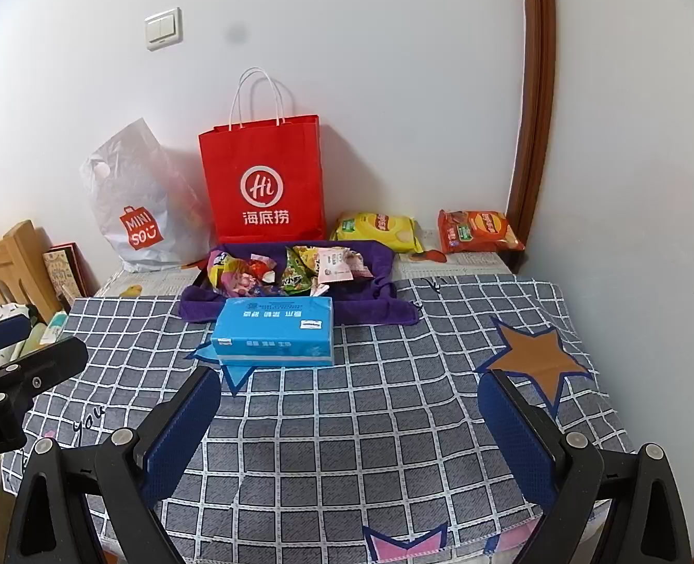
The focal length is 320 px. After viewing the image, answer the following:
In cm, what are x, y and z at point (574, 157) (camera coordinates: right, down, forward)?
(44.7, -24.5, 47.8)

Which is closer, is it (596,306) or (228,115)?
(596,306)

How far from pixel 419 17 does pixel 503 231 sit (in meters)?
0.502

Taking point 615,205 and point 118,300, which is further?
point 118,300

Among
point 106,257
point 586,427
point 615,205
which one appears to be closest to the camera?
point 586,427

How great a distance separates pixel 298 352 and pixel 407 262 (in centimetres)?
32.4

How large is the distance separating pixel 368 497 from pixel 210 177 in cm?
58.1

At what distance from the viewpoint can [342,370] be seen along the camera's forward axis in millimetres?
402

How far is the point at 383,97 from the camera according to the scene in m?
0.571

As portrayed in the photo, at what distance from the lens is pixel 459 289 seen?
539 millimetres

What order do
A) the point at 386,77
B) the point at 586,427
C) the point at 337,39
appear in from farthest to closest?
the point at 386,77, the point at 337,39, the point at 586,427

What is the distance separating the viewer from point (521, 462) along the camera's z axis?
0.235 feet

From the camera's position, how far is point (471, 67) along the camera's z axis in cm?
52.3

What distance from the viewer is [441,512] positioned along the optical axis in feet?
0.785

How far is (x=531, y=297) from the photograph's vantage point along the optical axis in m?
0.520

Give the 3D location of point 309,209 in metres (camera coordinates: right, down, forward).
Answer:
(-0.071, -0.138, 0.597)

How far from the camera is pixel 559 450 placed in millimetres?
60

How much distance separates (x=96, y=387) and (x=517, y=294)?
0.718 m

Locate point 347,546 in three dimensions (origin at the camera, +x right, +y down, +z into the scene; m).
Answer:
(0.000, 0.242, 0.219)

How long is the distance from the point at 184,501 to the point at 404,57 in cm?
78.2

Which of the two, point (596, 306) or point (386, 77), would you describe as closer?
point (596, 306)

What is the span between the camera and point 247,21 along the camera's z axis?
0.452 metres

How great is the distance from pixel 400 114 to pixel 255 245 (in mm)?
403
